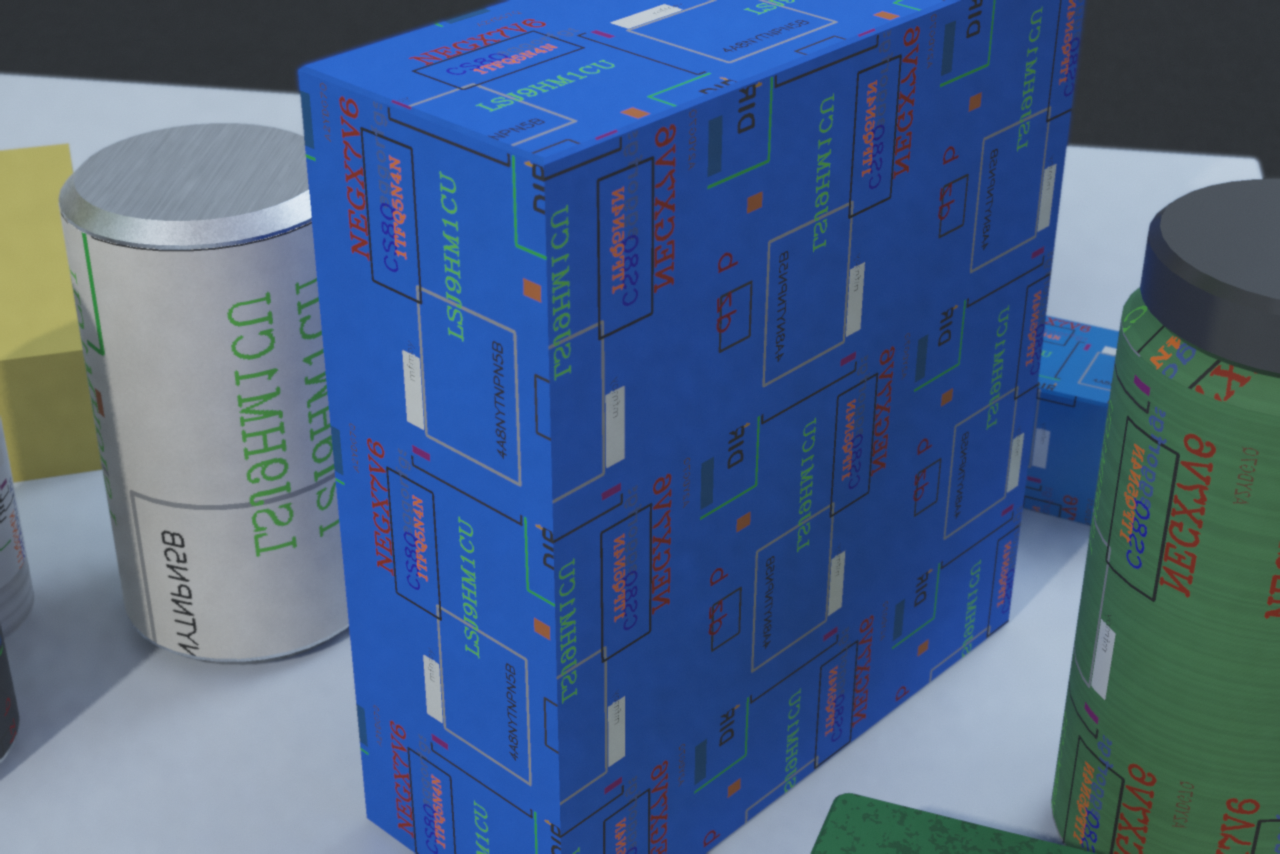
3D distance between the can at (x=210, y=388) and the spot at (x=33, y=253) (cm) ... 18.8
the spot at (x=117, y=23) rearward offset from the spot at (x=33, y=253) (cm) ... 240.9
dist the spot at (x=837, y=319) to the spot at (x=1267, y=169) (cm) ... 229.0
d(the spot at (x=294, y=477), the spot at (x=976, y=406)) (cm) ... 16.2
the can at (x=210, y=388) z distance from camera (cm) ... 44.1
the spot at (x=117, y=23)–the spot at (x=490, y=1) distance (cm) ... 58.5
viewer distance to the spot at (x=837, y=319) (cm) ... 38.9
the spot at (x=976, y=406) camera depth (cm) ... 44.6
